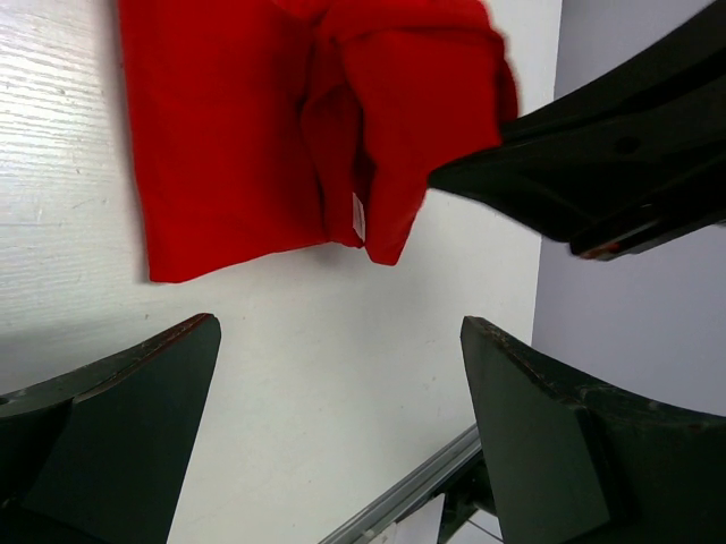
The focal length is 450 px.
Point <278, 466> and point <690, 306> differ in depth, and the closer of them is point <278, 466>.
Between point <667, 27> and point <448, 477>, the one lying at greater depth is point <667, 27>.
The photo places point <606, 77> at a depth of 17.6cm.
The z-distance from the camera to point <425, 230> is 47.7cm.
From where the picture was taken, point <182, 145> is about 23.6cm away.
